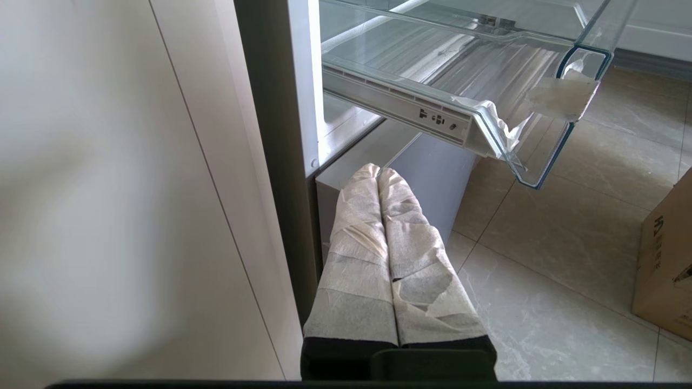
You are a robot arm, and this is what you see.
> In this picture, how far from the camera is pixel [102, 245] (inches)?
That's 10.6 inches.
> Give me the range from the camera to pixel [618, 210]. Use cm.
Somewhere near 146.3 centimetres.
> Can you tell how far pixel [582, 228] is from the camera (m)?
About 1.396 metres.
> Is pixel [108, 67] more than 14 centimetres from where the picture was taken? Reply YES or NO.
YES.
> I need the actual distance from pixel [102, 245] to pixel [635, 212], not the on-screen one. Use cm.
Around 183.6 centimetres, point to point.
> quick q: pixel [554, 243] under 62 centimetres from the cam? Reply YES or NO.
NO.
